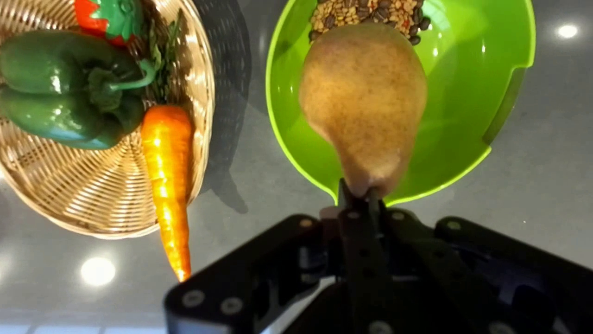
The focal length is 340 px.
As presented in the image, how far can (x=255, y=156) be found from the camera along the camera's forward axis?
34.1 cm

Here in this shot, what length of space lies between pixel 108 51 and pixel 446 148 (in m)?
0.269

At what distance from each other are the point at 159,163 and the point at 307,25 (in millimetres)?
157

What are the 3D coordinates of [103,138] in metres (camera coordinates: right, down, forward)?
(-0.132, -0.021, 0.232)

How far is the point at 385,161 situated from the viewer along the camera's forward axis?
142mm

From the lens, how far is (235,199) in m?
0.360

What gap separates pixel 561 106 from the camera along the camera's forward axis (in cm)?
35.1

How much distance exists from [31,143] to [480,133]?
1.170 ft

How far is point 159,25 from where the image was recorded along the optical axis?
10.30 inches

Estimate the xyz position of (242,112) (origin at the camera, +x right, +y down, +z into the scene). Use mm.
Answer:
(-51, -53, 318)

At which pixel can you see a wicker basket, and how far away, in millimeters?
(107, 200), 307 millimeters

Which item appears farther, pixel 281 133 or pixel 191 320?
pixel 281 133

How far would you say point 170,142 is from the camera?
256 mm

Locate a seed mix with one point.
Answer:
(366, 10)

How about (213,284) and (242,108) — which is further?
(242,108)

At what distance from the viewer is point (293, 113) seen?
27.7 centimetres

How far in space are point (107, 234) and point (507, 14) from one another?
1.154 ft

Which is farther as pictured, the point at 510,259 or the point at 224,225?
the point at 224,225

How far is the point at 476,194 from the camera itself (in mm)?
389
